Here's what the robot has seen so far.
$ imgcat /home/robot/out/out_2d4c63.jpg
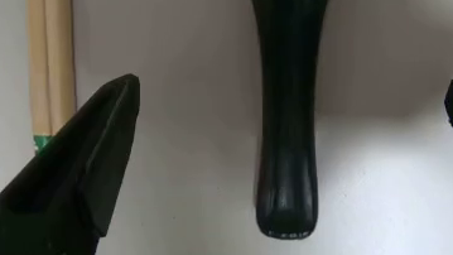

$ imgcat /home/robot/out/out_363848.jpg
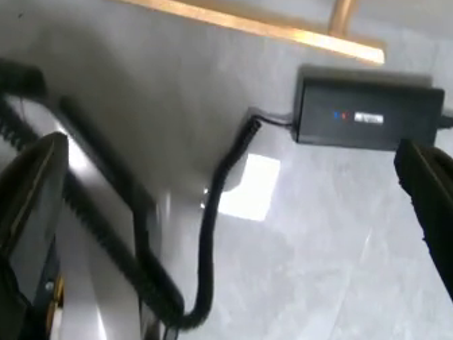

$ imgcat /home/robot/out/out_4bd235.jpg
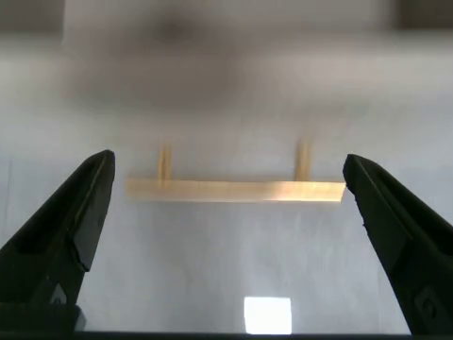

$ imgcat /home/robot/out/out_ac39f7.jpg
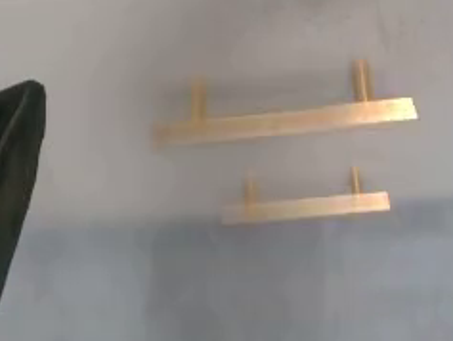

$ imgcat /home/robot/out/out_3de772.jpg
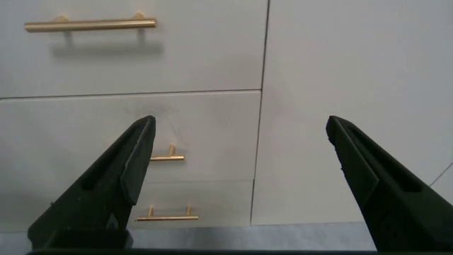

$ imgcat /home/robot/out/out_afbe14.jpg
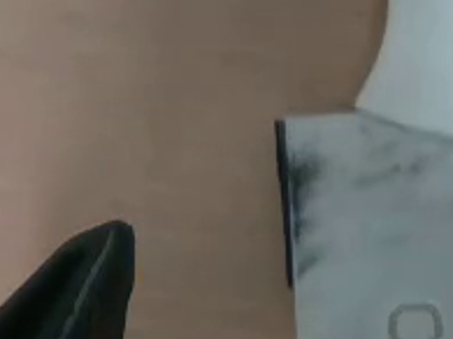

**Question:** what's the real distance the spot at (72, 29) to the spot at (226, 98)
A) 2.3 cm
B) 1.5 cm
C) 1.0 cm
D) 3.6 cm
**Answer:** D) 3.6 cm

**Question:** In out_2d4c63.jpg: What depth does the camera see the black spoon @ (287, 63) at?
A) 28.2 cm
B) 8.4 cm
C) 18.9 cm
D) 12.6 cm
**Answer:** D) 12.6 cm

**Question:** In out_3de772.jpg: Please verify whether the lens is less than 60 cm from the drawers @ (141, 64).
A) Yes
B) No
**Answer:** A) Yes

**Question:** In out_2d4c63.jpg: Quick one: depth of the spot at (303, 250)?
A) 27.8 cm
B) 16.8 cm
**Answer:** B) 16.8 cm

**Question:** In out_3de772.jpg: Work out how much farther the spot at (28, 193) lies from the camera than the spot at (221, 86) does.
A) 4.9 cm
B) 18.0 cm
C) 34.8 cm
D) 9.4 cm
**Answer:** B) 18.0 cm

